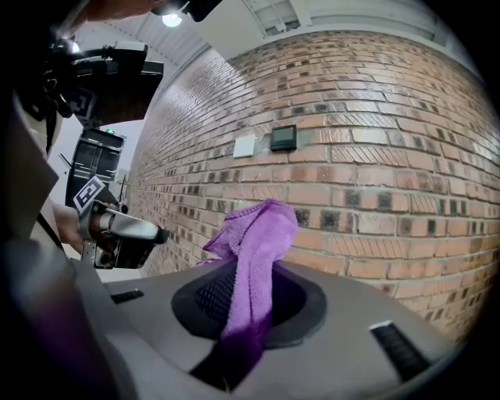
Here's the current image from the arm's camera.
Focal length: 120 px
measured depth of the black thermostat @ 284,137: 36 centimeters
